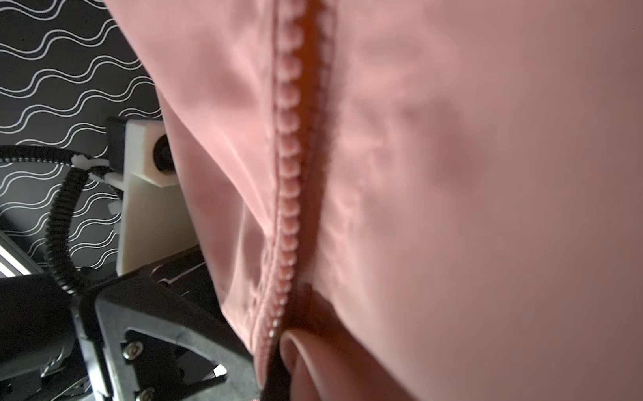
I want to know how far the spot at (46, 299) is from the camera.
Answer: around 0.147 meters
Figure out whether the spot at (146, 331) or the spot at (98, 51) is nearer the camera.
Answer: the spot at (146, 331)
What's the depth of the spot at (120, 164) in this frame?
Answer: around 0.137 meters
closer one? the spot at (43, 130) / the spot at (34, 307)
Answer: the spot at (34, 307)
